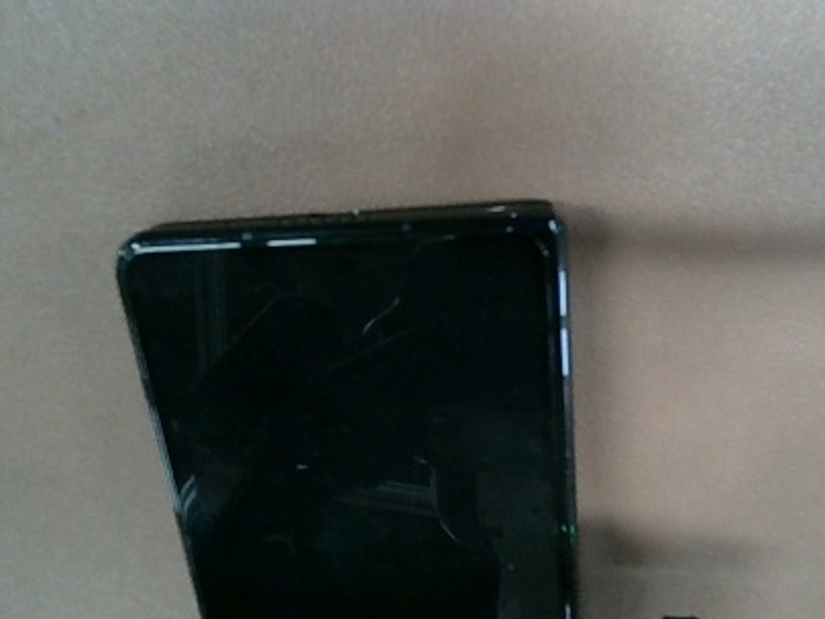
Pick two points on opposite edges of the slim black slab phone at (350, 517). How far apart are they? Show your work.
True span ≈ 7.1 cm
Endpoints: (179, 525), (575, 507)
Span in pixels = √((575 − 179)² + (525 − 507)²) = 396 px
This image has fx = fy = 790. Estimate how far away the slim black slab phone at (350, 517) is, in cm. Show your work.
Depth = focal length × true span ÷ span in pixels = 790 × 7.1 ÷ 396 = 14.2 cm
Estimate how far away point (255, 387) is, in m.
0.129
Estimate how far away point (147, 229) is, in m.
0.128
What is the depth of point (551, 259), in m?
0.116
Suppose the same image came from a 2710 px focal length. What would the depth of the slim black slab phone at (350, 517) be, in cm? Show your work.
Depth = focal length × true span ÷ span in pixels = 2710 × 7.1 ÷ 396 = 48.6 cm
